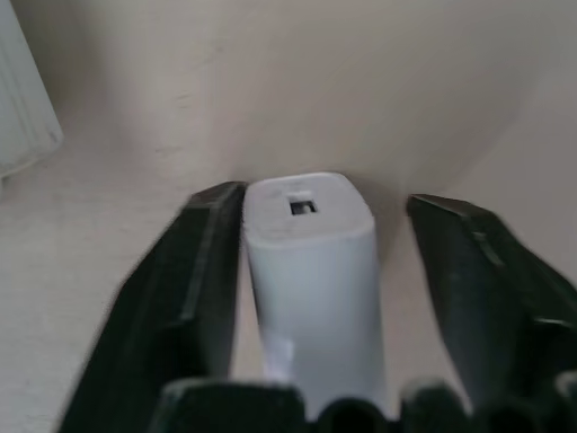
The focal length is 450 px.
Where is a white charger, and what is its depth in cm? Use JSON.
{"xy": [308, 224], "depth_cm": 8.2}
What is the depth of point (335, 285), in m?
0.078
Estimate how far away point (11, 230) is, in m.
0.104
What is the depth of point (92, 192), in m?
0.104
